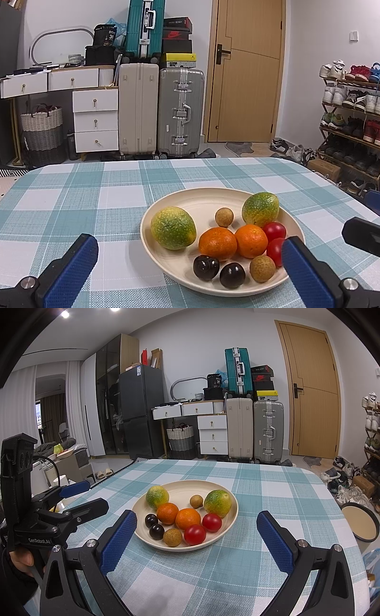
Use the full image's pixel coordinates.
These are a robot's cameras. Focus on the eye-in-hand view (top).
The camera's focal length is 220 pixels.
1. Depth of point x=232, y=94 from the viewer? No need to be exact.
9 ft
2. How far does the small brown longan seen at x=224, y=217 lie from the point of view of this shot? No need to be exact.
1 ft
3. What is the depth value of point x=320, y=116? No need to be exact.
7 ft
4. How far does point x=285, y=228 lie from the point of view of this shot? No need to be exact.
1 ft
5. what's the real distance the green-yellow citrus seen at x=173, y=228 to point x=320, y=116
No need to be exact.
9 ft
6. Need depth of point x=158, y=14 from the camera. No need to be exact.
6 ft
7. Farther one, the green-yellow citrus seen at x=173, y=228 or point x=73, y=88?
Point x=73, y=88
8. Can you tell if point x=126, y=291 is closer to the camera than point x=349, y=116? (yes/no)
Yes
